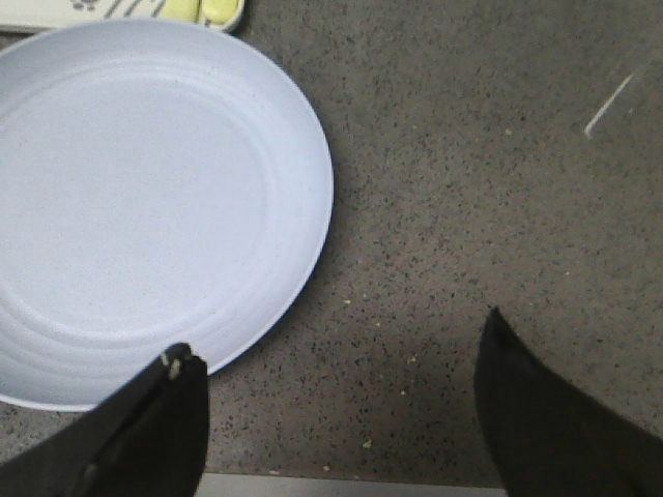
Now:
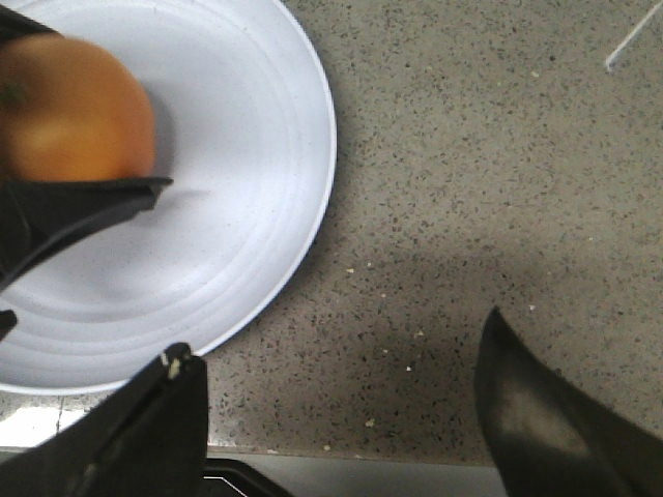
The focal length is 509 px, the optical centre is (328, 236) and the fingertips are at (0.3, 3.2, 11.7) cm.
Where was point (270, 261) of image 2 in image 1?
[272, 292]
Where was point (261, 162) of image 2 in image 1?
[266, 205]
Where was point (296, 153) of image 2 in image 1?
[297, 198]
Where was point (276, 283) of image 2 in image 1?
[278, 309]
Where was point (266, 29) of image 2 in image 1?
[272, 95]
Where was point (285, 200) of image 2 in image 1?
[286, 238]
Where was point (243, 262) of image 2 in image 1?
[248, 293]
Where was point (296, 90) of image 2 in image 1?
[298, 145]
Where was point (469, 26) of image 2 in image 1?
[449, 93]
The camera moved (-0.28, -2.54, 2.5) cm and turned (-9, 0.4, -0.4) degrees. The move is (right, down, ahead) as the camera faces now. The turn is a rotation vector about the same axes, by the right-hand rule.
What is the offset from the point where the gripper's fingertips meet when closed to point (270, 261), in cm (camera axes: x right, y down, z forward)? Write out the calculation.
In image 1: (272, 292)
Lens distortion: small
Without the rotation = (272, 292) rotated by (9, -0.4, 0.4) degrees = (269, 211)
Parallax in y = 211 - 261 = -50 px
Pixels from centre = 211 - 236 = -25 px
Depth = (focal length * move down - pixels from centre * move ahead) / parallax = (509 * (-2.54) - (-25) * 2.5) / (-50) = (-1292.86 - (-62.5)) / (-50) = -1230.36 / (-50) = 24.6 cm
Right of the camera = (x - centre x) * depth / focal length = (270 - 328) * 24.6 / 509 = -2.8 cm
Down from the camera = (y - centre y) * depth / focal length = (261 - 236) * 24.6 / 509 = 1.2 cm
From the fingertips = (right, down, depth) - fingertips = (-2.8, 1.2, 24.6) - (0.3, 3.2, 11.7) = (-3.1, -2.0, 12.9) cm
Between the fingers? no
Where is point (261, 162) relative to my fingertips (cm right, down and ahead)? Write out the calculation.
In image 1: (266, 205)
Lens distortion: small
Without the rotation = (266, 205) rotated by (9, -0.4, 0.4) degrees = (261, 123)
Parallax in y = 123 - 162 = -39 px
Pixels from centre = 123 - 236 = -113 px
Depth = (focal length * move down - pixels from centre * move ahead) / parallax = (509 * (-2.54) - (-113) * 2.5) / (-39) = (-1292.86 - (-282.5)) / (-39) = -1010.36 / (-39) = 25.9 cm
Right of the camera = (x - centre x) * depth / focal length = (261 - 328) * 25.9 / 509 = -3.4 cm
Down from the camera = (y - centre y) * depth / focal length = (162 - 236) * 25.9 / 509 = -3.8 cm
From the fingertips = (right, down, depth) - fingertips = (-3.4, -3.8, 25.9) - (0.3, 3.2, 11.7) = (-3.7, -7.0, 14.2) cm
Between the fingers? no
